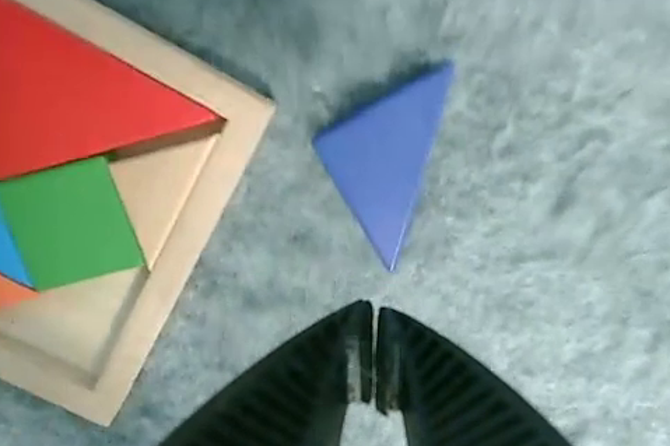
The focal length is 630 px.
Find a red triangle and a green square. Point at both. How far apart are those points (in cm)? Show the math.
Red triangle: at (52, 101), depth ≈ 17.9 cm
Green square: at (63, 213), depth ≈ 18.7 cm
Difference across the image ≈ 3.2 cm
Depth difference = 18.7 − 17.9 = 0.8 cm
Total distance = √(difference across the image² + depth difference²) = √(3.2² + 0.8²) = 3.3 cm
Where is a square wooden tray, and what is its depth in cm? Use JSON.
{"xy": [73, 346], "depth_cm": 20.7}
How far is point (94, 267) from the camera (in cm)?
19.1
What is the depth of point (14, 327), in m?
0.205
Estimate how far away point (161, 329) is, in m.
0.204
